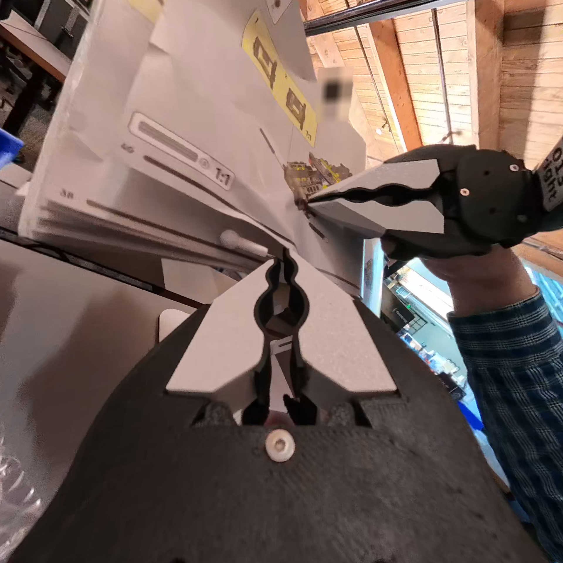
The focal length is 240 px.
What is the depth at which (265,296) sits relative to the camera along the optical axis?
0.100m

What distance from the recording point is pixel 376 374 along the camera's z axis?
2.66 inches

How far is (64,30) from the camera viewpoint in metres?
1.397

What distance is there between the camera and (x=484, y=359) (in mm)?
249

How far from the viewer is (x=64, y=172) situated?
3.60 inches

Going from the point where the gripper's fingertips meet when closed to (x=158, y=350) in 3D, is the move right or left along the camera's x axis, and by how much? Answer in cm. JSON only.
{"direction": "left", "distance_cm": 3.9}

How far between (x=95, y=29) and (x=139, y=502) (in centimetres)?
16.1

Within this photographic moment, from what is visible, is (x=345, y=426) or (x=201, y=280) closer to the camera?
(x=345, y=426)

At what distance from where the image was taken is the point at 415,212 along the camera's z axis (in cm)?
17.6

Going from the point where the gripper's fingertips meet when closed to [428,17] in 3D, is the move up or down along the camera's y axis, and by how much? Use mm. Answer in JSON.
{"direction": "up", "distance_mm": 2754}

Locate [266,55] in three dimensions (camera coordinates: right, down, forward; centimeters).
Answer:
(-1.0, -15.4, 16.1)

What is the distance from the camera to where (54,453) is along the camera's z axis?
14.5 cm

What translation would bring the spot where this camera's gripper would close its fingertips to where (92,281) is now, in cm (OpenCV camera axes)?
(-21.3, 1.6, 11.4)

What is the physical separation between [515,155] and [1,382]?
445.1cm

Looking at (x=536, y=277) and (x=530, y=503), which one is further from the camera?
(x=536, y=277)

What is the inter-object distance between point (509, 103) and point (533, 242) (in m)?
1.953

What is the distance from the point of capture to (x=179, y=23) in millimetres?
116

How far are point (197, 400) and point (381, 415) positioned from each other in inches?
1.83

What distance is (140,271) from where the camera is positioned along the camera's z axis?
34.6cm

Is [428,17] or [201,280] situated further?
[428,17]

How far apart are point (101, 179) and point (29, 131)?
3101 mm

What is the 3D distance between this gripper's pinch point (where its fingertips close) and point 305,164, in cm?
9.0

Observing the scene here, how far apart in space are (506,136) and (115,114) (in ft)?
13.952

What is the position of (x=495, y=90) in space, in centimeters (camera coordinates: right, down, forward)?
(224.0, -199.8, 247.4)

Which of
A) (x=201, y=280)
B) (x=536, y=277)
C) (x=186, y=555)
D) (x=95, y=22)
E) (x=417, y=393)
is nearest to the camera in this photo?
(x=186, y=555)

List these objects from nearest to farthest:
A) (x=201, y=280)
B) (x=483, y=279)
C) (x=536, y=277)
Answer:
(x=483, y=279), (x=201, y=280), (x=536, y=277)

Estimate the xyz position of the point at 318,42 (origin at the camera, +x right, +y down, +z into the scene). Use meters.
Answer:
(0.579, -3.725, 3.689)
